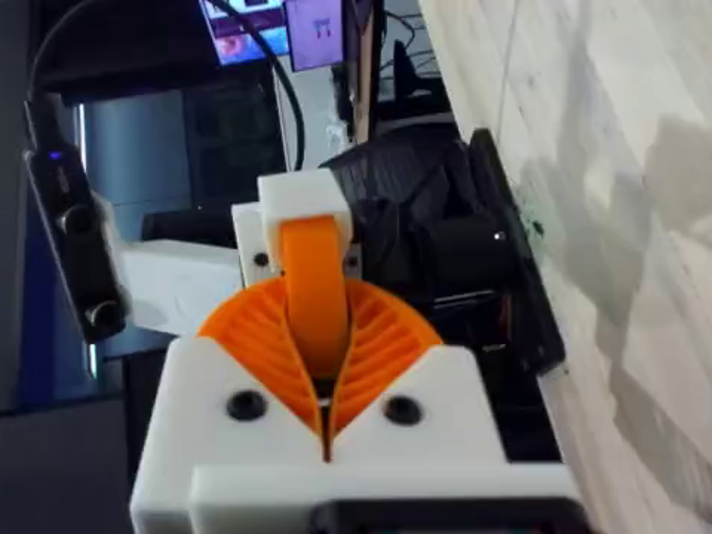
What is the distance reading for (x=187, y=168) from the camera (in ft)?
9.783

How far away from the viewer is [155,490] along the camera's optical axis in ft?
0.365

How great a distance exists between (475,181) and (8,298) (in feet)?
7.055

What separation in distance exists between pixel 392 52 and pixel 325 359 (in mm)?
2107

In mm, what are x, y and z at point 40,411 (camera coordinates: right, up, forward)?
(-1055, -486, 1749)

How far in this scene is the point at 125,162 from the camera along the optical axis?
295.1 cm

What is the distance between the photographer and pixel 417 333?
0.543ft

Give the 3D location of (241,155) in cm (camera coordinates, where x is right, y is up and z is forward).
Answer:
(-64.8, 63.1, 300.4)

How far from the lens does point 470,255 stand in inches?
16.07

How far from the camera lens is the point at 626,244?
29.0 centimetres

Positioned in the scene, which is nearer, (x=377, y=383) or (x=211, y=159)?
(x=377, y=383)

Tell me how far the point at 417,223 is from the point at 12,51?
8.793 ft

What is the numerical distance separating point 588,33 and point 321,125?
94.10 inches

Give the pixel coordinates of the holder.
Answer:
(304,196)

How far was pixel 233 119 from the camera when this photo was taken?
302.8 centimetres

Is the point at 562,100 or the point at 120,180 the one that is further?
the point at 120,180

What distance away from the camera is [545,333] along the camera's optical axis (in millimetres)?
389

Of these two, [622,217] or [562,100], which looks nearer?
[622,217]
